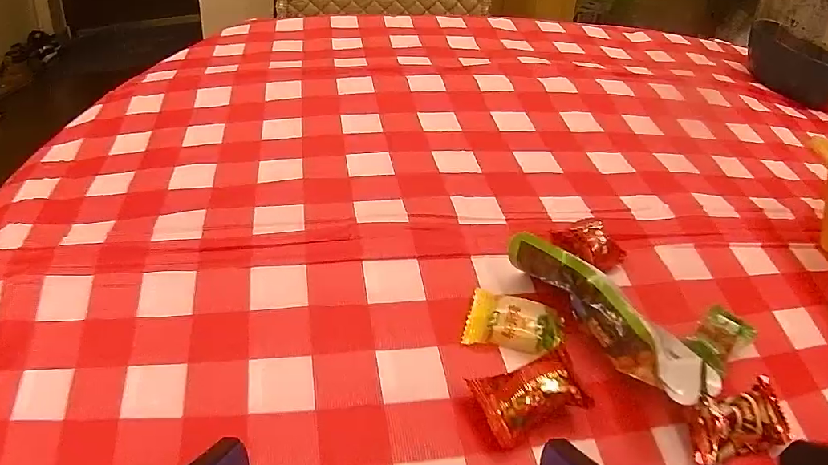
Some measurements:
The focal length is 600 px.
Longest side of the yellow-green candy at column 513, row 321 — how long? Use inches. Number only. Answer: 1.7
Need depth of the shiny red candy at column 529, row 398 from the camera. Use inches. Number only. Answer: 8.9
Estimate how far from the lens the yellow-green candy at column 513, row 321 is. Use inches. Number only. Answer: 10.2
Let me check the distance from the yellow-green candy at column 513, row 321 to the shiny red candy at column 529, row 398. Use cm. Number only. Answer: 4.4
